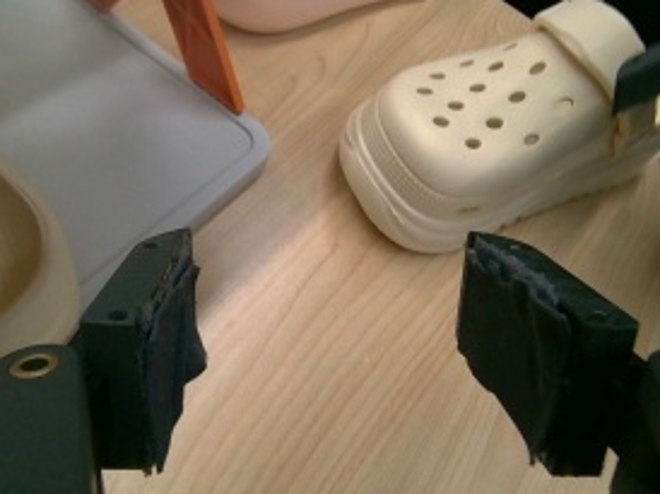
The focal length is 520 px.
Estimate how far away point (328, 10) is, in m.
0.375
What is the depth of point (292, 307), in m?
0.260
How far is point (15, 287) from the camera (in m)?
0.181
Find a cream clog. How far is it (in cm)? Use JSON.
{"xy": [487, 136], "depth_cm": 26.0}
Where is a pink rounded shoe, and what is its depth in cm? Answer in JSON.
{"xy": [268, 3], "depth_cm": 33.3}
